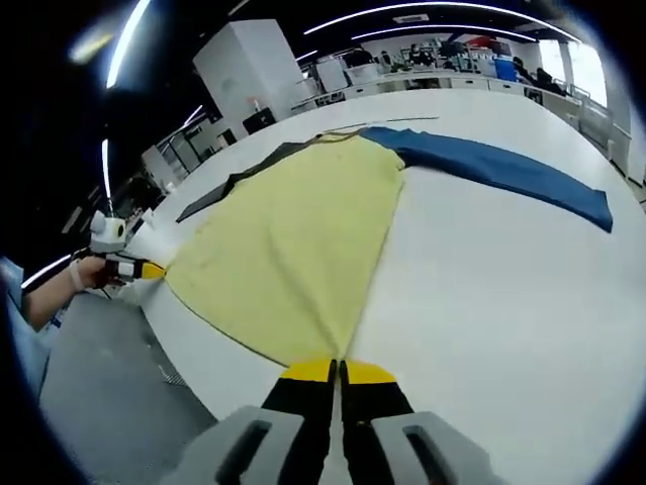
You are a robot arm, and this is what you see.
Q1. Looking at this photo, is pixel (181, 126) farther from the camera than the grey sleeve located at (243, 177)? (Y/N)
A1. Y

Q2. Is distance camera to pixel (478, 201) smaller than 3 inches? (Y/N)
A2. N

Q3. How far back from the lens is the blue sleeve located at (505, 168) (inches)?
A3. 6.6

